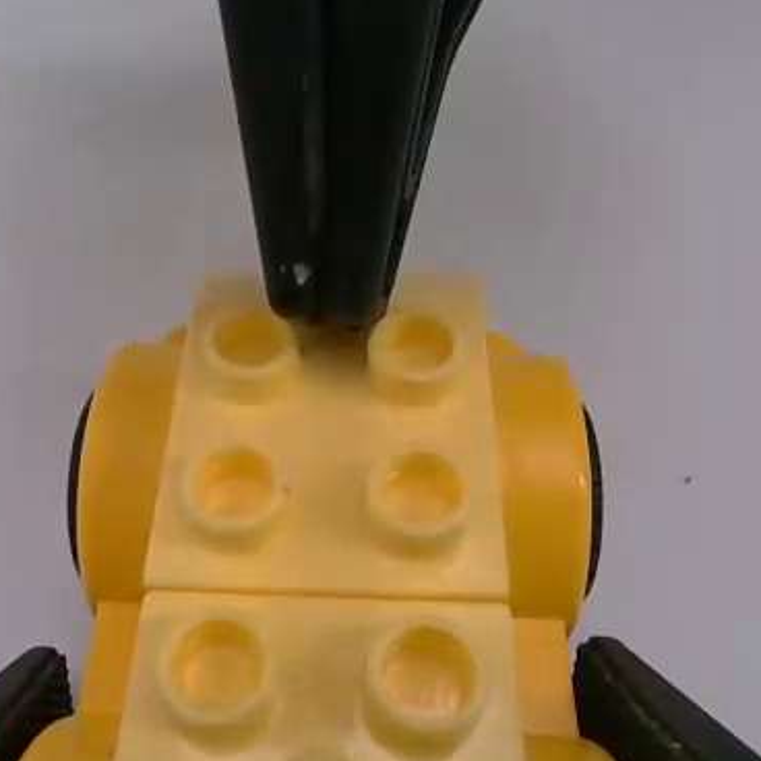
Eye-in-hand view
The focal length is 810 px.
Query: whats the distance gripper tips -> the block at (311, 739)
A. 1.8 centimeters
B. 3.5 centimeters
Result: B
